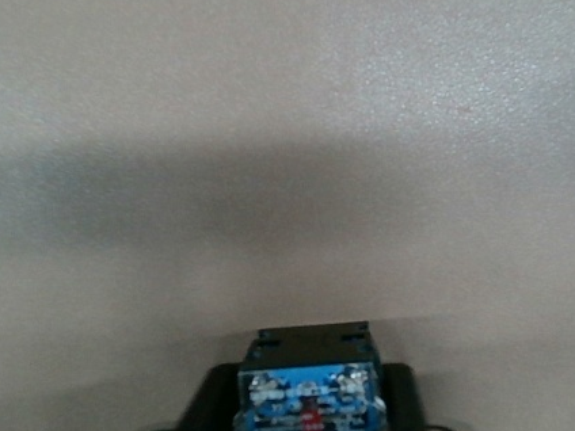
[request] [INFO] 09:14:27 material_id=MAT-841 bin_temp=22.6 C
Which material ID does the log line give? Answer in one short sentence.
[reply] The material ID is MAT-841.
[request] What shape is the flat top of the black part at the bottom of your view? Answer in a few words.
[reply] Roughly rectangular
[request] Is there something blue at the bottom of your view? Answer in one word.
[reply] Yes
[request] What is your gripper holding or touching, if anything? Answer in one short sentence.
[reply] My gripper doesn't appear to be holding or touching any object.
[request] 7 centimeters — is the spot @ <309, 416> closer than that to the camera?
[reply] No
